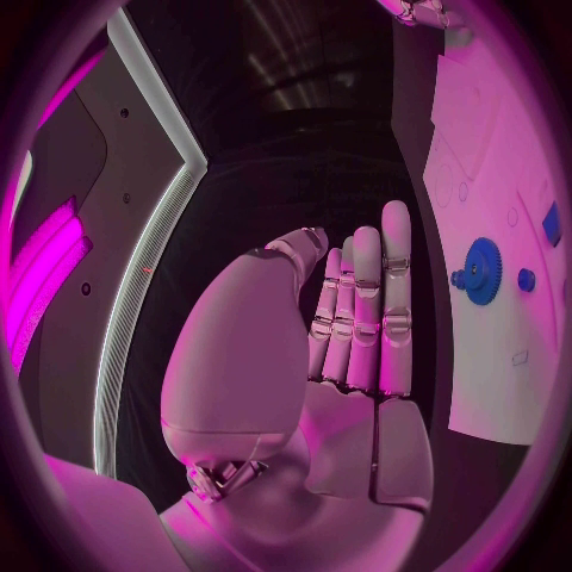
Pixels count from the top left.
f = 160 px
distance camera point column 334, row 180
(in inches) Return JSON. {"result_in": 31.4}
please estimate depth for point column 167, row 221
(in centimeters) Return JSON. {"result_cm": 114.0}
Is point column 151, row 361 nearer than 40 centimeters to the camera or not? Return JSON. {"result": false}
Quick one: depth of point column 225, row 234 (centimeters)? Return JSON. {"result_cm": 91.4}
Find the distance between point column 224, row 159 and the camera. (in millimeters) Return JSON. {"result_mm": 1309}
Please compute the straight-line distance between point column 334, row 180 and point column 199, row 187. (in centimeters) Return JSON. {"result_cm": 122.5}
